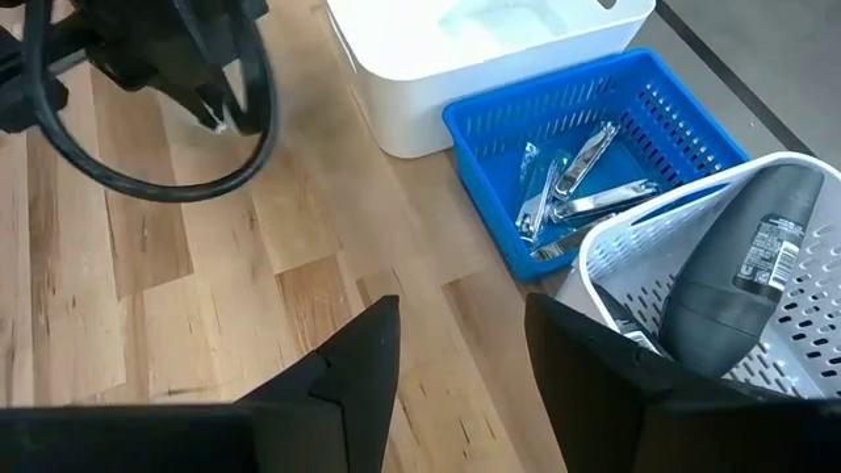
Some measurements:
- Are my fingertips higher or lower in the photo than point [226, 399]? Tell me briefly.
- The fingertips are higher in the photo.
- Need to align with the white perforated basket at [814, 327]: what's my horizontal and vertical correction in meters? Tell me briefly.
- It needs 0.201 m to the right and 0.073 m down.
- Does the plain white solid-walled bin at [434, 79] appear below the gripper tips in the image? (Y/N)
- N.
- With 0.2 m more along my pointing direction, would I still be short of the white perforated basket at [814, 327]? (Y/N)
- N
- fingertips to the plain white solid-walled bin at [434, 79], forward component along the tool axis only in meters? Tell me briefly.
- 0.152 m in the pointing direction.
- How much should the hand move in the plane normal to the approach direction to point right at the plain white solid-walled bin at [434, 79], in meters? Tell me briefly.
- You'd move 0.008 m to the left and 0.054 m up.
